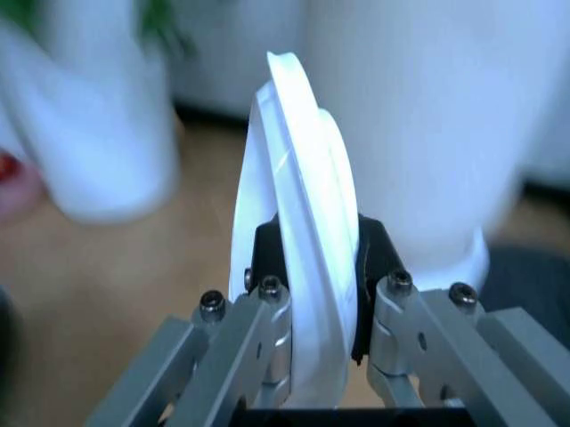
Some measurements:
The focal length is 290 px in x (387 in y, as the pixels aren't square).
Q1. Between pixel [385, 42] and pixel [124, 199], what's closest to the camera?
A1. pixel [385, 42]

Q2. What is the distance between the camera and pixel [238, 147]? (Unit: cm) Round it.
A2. 104

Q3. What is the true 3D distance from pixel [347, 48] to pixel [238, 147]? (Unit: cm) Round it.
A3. 70

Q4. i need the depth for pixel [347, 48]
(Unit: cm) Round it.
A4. 38

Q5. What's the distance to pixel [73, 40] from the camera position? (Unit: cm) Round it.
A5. 56

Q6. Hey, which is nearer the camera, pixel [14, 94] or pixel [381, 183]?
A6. pixel [381, 183]

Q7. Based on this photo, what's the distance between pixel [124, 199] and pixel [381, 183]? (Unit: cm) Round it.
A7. 65

